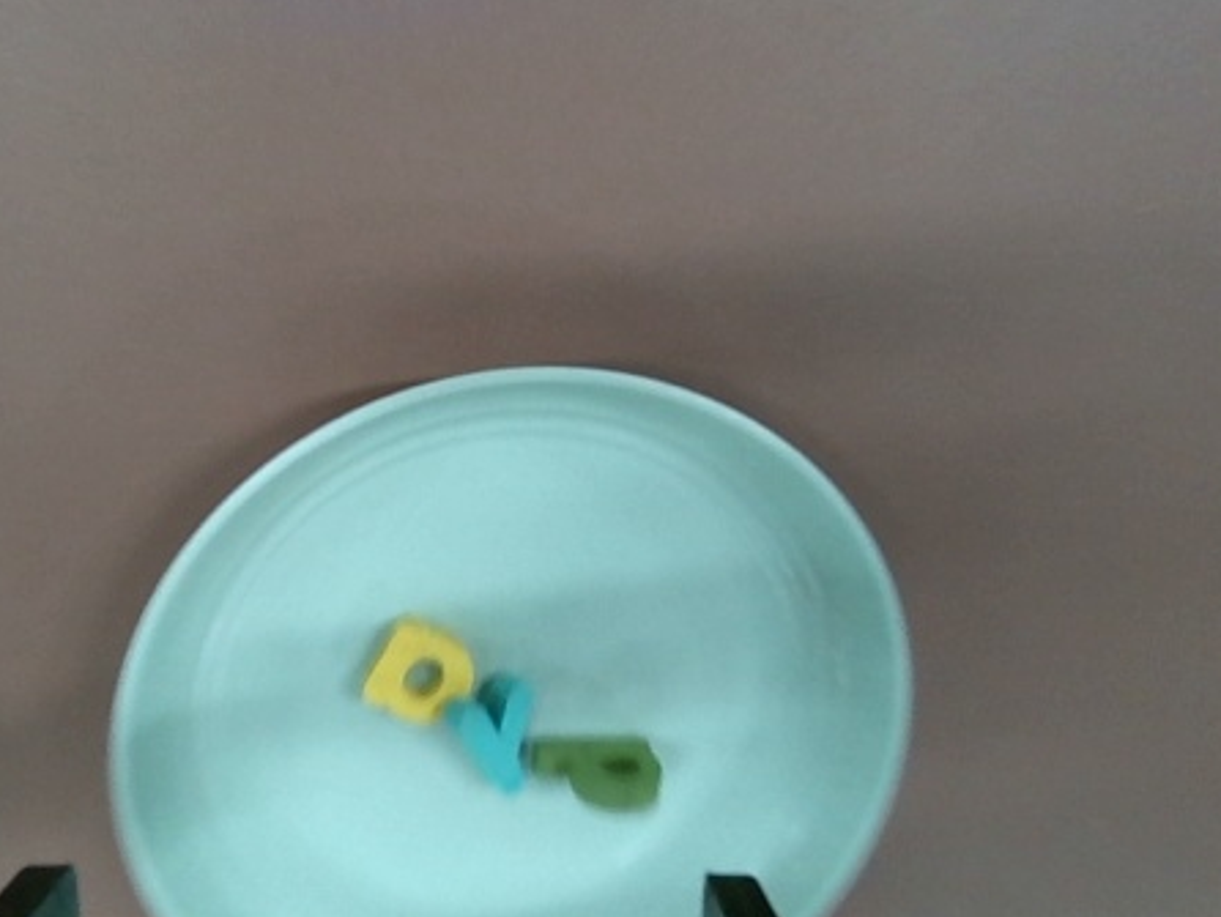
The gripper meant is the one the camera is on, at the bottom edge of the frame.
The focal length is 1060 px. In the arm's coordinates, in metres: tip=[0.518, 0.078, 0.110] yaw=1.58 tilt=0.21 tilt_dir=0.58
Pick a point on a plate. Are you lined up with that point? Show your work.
Plate: pixel (631, 548)
Where the gripper would land: (370, 620)
Offset right in the image ~ 0.066 m
Offset up in the image ~ 0.016 m
Image right, in the arm's axes = (cos(yaw), sin(yaw)) = (cos(1.58), sin(1.58)) = (-0.009, 1.000)
Image up, in the arm's axes = (-sin(yaw), cos(yaw)) = (-1.000, -0.009)
Move = offset right * image right + offset up * image up = 0.066 * (-0.009, 1.000) + 0.016 * (-1.000, -0.009) = (-0.017, 0.066) m
Target = tip + move = (0.518, 0.078) + (-0.017, 0.066) = (0.501, 0.144) m
Distance to move = sqrt((-0.017)**2 + 0.066**2) = 0.068 m
Lined up (within 0.02 m)? 0.068 >= 0.02, so no
